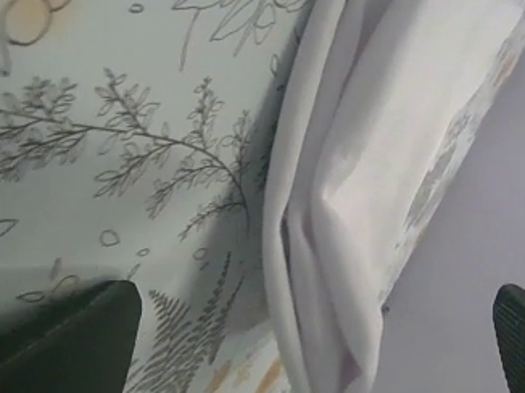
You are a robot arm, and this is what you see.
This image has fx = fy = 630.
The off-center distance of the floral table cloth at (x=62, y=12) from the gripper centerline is 3.5 centimetres to the left.
